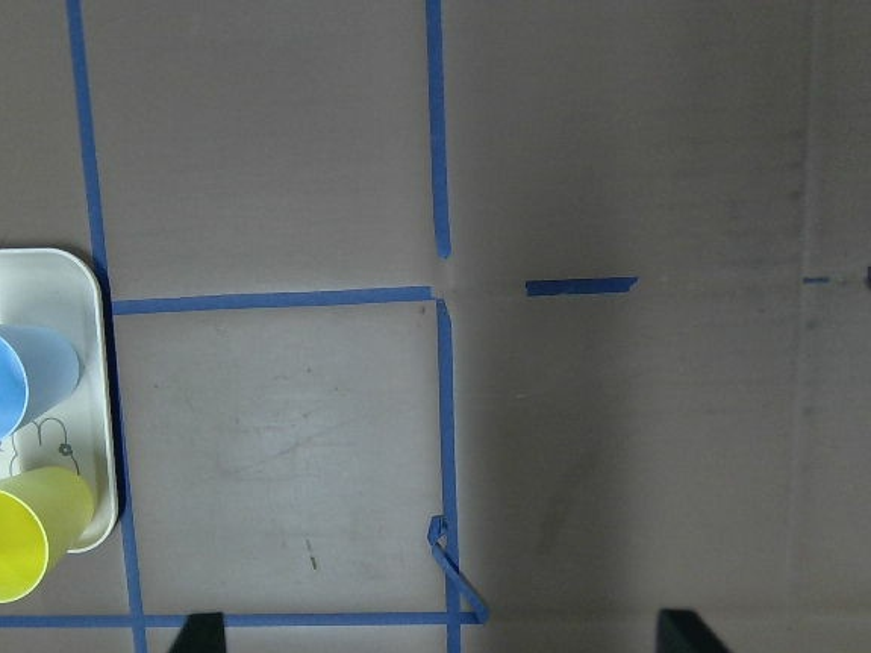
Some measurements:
Give the horizontal offset in the image from the fingertips to the tray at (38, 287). Left: 26.1 cm
how much further forward from the jaw tips to the tray ~34.5 cm
up or down, end-effector frame, gripper line to the tray, how far Up: 7.8 cm
